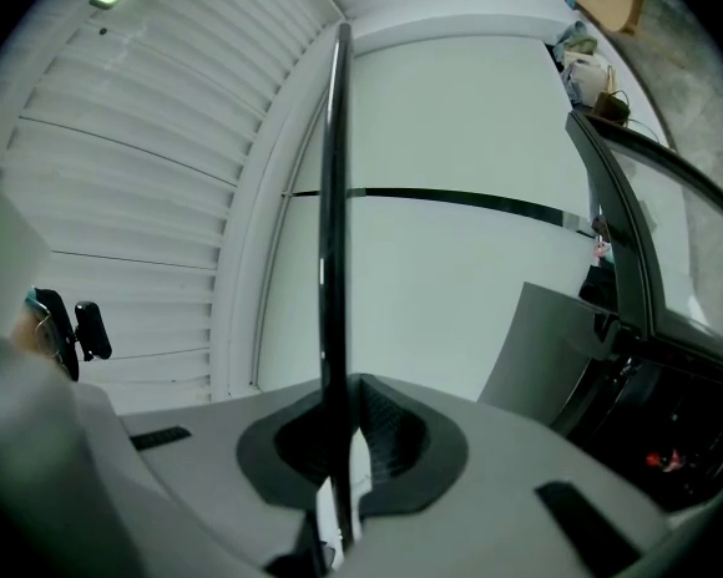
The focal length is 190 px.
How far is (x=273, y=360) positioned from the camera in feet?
4.75

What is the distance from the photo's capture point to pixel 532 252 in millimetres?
686

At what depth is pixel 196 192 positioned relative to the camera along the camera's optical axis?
1078 mm

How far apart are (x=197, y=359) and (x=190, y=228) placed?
1192 millimetres

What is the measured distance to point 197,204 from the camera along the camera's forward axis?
1112 millimetres

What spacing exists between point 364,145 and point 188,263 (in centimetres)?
162.0

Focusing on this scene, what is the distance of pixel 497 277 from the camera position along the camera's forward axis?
2.495 feet

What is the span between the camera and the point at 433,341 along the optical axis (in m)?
0.89

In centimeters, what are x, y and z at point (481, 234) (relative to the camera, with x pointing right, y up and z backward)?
(57.9, 25.7, -79.9)

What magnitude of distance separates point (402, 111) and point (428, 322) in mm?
1365

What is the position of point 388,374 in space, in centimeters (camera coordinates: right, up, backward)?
(14.7, -46.8, -98.1)

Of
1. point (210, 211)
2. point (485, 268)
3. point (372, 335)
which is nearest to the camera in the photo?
point (485, 268)

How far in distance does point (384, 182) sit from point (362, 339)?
0.94m

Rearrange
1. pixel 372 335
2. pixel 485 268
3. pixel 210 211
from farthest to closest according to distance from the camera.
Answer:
pixel 210 211
pixel 372 335
pixel 485 268

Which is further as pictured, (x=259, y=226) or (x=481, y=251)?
(x=259, y=226)

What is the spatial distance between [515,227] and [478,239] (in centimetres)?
19.5

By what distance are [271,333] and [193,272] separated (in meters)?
0.83

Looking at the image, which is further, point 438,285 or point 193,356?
point 193,356

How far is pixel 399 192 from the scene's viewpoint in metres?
0.99

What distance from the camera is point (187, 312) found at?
1.26 metres

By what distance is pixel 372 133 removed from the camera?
107.1 centimetres

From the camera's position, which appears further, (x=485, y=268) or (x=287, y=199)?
(x=287, y=199)

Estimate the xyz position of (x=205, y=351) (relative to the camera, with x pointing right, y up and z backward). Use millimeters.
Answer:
(-1465, -605, -1425)
